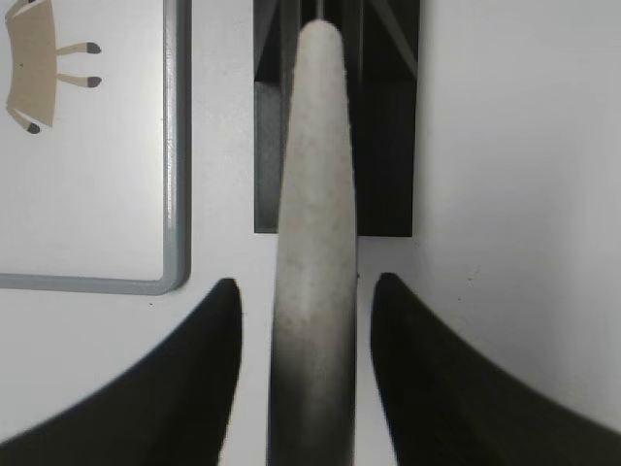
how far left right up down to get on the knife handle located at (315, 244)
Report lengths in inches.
right 0.1 in, then up 1.1 in
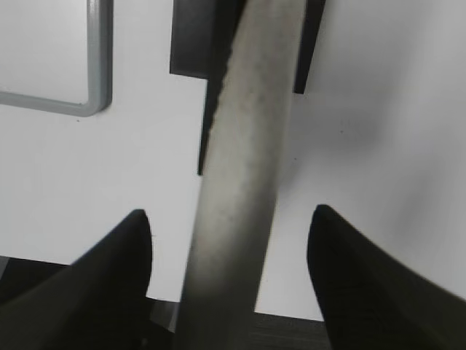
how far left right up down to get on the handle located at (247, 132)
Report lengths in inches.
right 0.1 in, then up 1.9 in
